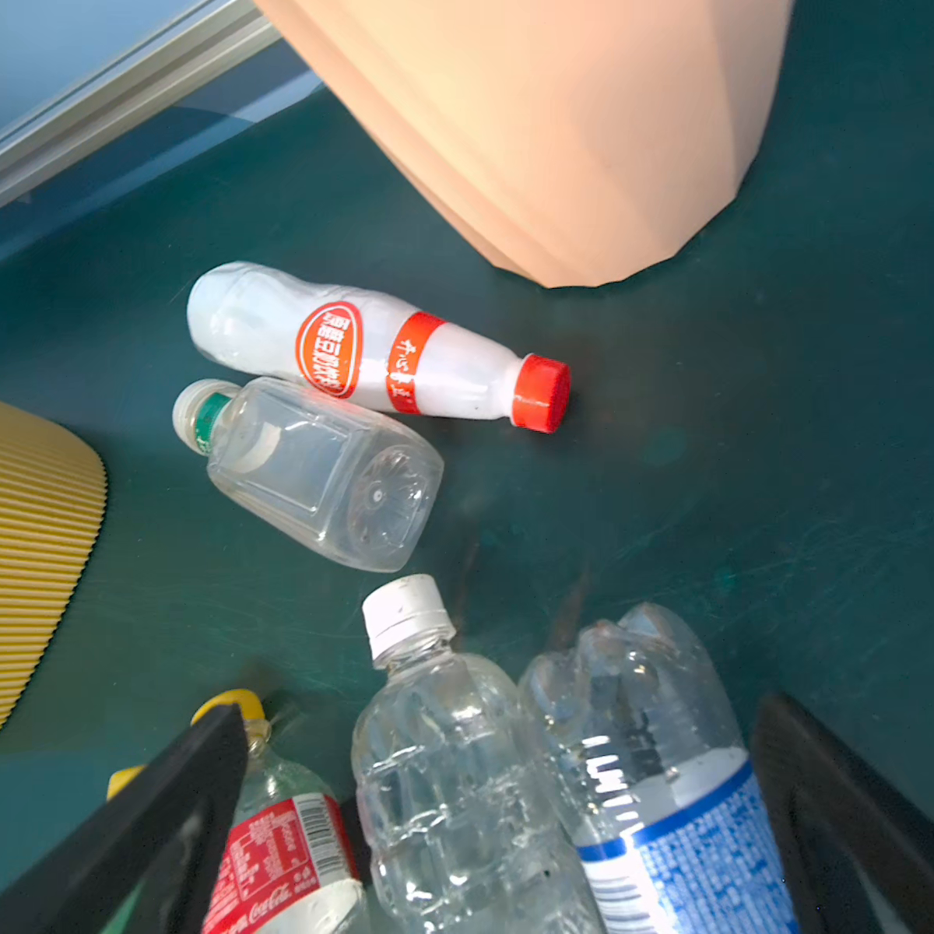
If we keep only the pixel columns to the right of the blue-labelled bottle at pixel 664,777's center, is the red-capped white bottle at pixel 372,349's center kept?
no

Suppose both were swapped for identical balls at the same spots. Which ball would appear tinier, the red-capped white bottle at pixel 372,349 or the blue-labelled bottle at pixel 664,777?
the red-capped white bottle

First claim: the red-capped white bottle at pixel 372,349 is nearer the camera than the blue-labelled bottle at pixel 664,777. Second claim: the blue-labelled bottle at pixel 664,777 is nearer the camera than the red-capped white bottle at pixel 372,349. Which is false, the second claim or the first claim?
the first claim

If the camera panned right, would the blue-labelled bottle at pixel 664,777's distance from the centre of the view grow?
no

